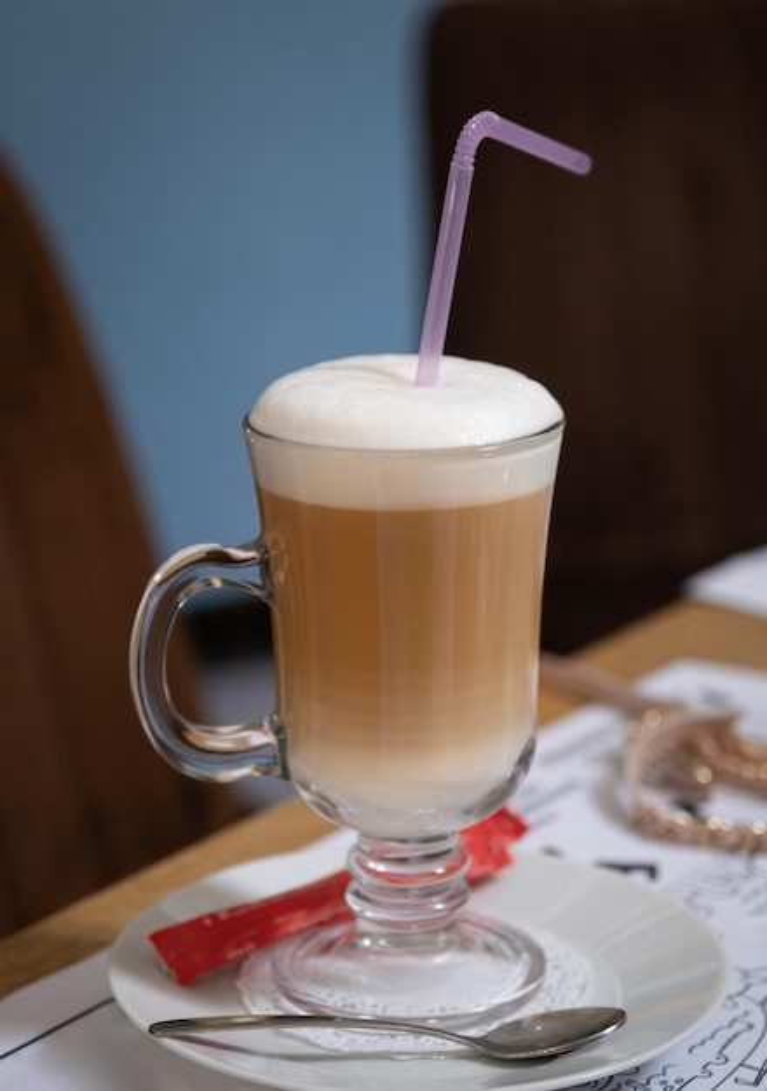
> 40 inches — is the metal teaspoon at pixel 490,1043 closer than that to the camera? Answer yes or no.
yes
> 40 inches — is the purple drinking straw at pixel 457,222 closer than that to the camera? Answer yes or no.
yes
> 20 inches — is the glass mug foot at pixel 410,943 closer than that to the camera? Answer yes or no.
no
